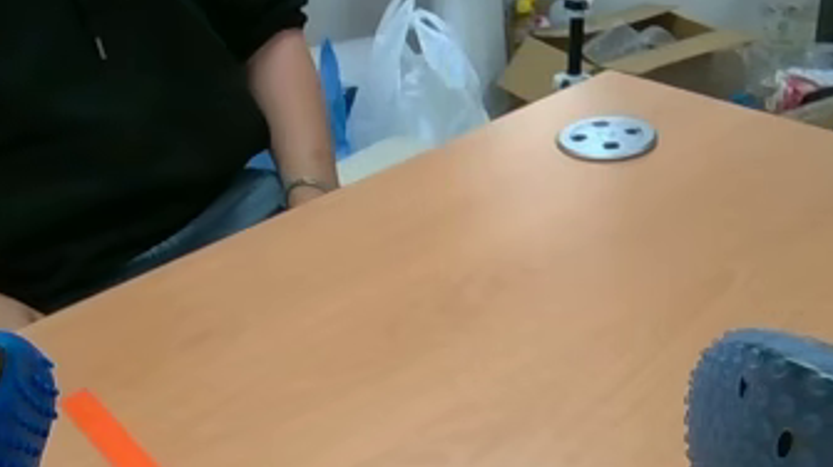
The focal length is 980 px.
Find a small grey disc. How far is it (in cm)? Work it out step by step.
Position in the image: (598, 140)
Edges: (560, 139), (657, 139)
Size in the image = 657 − 560 = 97 px
Real size ≈ 7.5 cm
Distance = focal length × real size / size in the image = 980 × 7.5 / 97 = 75.8 cm
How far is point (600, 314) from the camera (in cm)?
59.5
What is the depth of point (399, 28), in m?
2.164
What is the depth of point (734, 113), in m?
0.801
